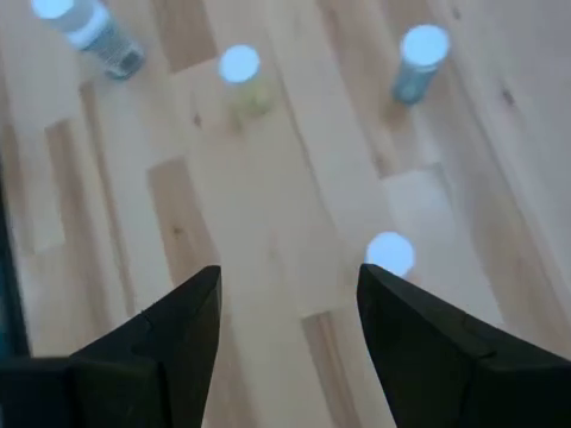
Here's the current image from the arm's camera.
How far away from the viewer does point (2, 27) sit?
36.6 centimetres
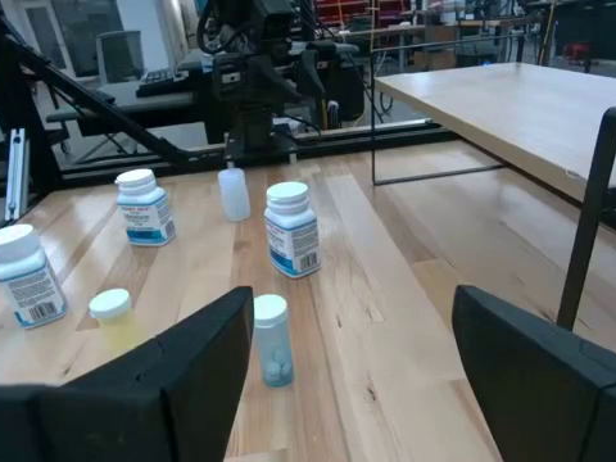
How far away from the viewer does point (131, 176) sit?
47.2 centimetres
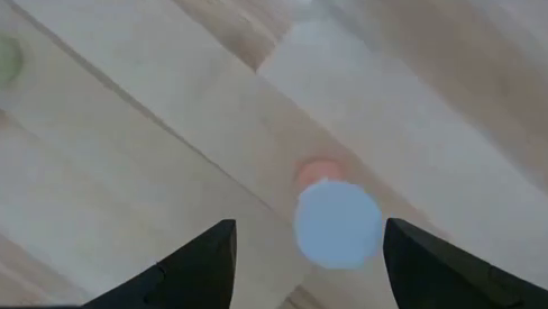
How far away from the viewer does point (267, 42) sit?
16.6 centimetres
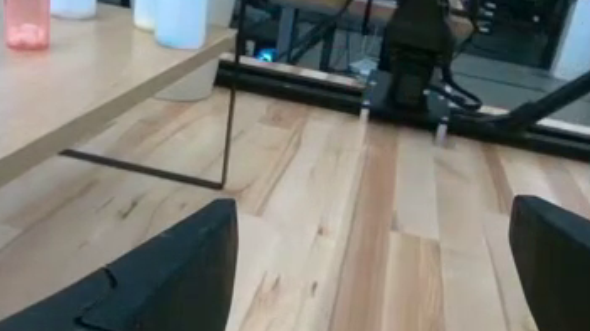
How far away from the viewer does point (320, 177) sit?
56.7 centimetres
